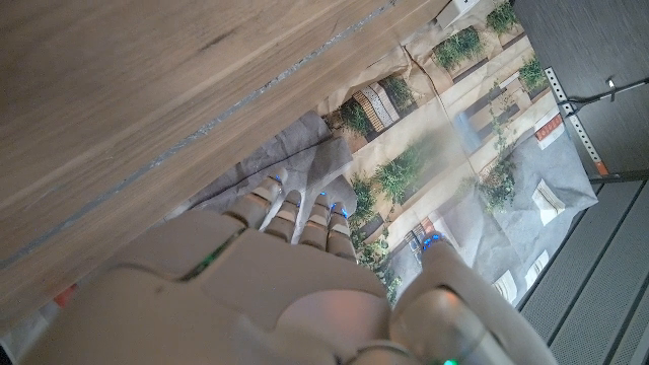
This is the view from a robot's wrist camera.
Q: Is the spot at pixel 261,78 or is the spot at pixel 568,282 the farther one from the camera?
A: In this photo, of the spot at pixel 261,78 and the spot at pixel 568,282, the more distant one is the spot at pixel 568,282.
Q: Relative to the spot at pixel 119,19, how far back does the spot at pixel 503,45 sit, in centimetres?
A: In this image, the spot at pixel 503,45 is behind the spot at pixel 119,19 by roughly 69.6 centimetres.
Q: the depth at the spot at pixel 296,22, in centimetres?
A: Looking through the camera, the spot at pixel 296,22 is about 23.6 centimetres away.
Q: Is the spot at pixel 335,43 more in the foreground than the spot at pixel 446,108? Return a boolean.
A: True
